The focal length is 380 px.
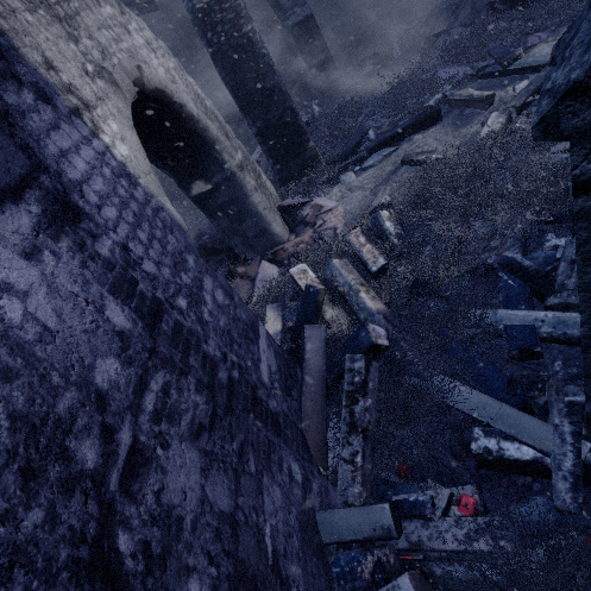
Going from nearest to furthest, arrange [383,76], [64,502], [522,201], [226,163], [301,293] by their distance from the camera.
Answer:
[64,502]
[522,201]
[301,293]
[226,163]
[383,76]

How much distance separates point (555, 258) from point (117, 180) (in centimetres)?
351

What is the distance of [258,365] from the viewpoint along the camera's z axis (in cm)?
294

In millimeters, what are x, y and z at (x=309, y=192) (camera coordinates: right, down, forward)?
(232, -1829, 6987)

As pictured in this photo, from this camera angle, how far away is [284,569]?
2.04 meters

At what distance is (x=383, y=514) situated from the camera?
2.43 metres

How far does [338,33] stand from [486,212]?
9.09m

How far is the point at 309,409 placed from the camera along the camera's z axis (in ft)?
10.5

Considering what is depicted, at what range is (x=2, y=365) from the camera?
1123 millimetres

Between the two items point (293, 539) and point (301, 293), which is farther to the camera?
point (301, 293)

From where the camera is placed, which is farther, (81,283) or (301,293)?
(301,293)

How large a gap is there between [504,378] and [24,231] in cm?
313

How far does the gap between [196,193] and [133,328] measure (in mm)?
4188

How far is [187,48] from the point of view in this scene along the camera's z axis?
10.3 metres

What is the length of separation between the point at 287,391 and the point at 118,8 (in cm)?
442

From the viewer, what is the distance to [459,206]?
14.1ft

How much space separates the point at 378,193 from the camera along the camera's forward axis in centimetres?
596

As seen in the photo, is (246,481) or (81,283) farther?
(246,481)

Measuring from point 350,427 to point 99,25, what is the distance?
4.07m

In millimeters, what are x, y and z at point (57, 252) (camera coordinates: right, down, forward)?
(-1035, -181, 1611)

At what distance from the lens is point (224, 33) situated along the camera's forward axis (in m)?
6.57

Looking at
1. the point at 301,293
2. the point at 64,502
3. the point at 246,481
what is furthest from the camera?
the point at 301,293

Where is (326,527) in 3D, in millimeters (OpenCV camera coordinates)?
(205, 1587, 2512)
